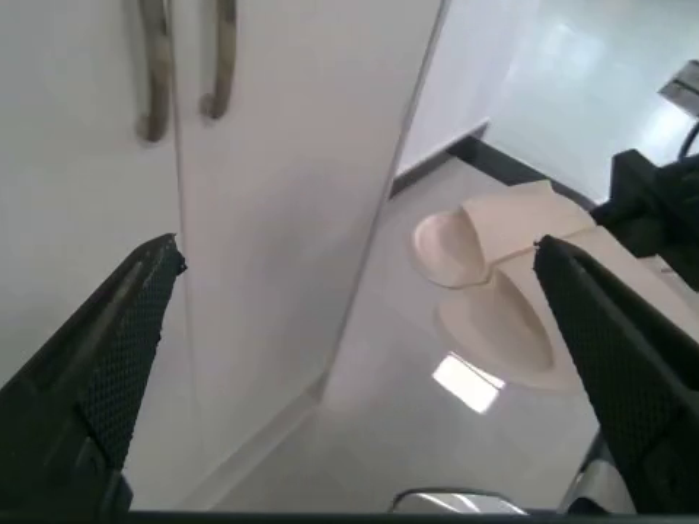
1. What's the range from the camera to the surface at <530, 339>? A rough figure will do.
It's 30 centimeters away.
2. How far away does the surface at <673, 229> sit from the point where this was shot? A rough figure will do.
The camera is 33 centimeters from the surface at <673, 229>.
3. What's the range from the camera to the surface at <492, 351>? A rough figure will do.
Maybe 30 centimeters.
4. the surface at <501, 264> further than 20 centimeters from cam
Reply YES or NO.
YES
